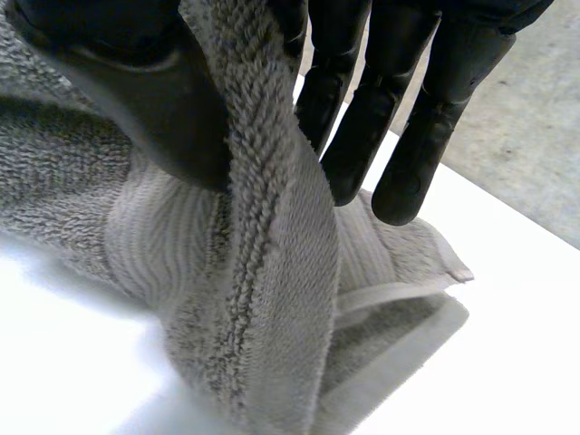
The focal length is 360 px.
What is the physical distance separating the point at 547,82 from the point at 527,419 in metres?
0.56

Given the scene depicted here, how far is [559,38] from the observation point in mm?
548

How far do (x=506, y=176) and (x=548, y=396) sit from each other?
481mm

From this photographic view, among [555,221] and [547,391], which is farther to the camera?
[555,221]

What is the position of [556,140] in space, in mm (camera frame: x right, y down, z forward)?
(440, -120, 576)

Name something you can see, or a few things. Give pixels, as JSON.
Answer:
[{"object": "towel", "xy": [264, 273]}]

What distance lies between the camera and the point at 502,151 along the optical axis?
62.5 centimetres

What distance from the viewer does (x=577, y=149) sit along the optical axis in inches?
22.14

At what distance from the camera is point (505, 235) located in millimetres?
508

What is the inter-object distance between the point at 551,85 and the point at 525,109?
0.05m

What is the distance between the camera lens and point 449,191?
22.36 inches

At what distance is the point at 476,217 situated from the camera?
1.714 ft

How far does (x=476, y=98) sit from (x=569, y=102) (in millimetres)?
134

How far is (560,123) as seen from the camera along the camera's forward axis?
56.9 centimetres

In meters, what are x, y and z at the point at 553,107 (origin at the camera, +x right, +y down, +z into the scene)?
(0.430, -0.173, 0.570)

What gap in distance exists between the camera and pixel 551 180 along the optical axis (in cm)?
59.1

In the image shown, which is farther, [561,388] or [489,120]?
[489,120]
